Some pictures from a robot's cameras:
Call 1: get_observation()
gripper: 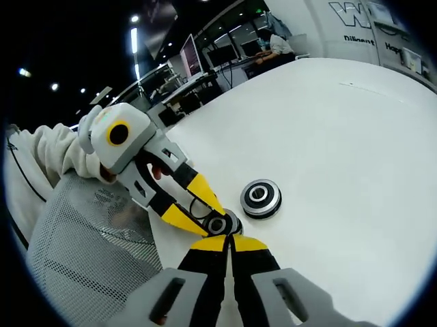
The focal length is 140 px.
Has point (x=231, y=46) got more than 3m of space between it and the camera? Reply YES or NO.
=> NO
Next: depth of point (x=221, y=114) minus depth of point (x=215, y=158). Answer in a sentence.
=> Depth difference is 0.151m.
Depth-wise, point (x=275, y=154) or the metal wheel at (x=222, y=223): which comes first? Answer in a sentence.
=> The metal wheel at (x=222, y=223) is nearer.
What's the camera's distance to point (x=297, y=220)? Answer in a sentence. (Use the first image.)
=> It's roughly 0.121m from the lens.
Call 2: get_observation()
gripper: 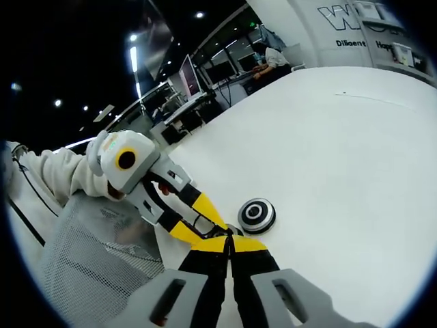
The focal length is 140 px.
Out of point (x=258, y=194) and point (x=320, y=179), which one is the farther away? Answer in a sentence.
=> Point (x=258, y=194) is further.
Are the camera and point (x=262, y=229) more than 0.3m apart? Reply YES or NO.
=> NO
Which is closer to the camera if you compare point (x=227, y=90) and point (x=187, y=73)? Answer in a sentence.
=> Point (x=187, y=73) is nearer.
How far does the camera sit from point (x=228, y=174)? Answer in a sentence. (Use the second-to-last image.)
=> That's 0.210m.
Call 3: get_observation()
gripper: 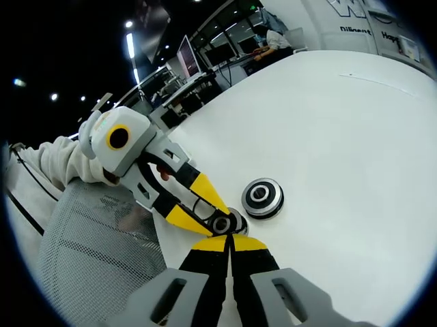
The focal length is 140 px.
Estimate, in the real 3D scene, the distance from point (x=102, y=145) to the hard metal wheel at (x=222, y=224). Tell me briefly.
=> 0.143m
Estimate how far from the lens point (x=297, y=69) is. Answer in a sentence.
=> I'd say 0.405m.
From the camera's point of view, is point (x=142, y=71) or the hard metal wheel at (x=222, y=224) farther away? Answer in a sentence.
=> The farther one is point (x=142, y=71).
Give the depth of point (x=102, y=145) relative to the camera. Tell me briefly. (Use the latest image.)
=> Looks like 0.102m.
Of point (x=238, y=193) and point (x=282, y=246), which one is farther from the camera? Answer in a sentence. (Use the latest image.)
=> The farther one is point (x=238, y=193).
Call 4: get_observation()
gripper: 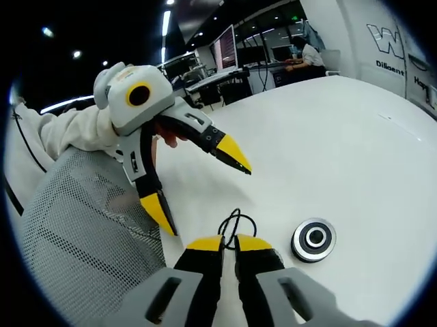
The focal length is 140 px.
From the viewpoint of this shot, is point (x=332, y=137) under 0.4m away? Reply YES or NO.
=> YES
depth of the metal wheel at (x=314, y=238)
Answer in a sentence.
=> That's 0.095m.
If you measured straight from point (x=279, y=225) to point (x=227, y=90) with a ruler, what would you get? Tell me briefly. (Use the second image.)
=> Roughly 2.181m in a straight line.
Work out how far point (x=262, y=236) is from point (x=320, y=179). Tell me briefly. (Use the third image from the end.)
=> Approximately 0.102m.
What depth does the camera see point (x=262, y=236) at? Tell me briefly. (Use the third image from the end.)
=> Depth: 0.141m.
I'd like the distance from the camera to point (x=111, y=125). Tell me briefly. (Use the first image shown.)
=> 0.096m from the camera.
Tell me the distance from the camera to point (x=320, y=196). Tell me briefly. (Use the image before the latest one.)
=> About 0.118m.
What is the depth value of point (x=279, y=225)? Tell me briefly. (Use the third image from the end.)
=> 0.141m from the camera.
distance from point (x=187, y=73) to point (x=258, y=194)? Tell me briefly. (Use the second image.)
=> Roughly 0.799m.
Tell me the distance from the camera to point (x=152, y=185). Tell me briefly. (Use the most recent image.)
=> About 0.131m.
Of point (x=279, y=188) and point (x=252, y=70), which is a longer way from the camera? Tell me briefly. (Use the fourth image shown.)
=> Looks like point (x=252, y=70).
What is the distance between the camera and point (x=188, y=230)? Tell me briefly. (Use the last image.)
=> Approximately 0.165m.
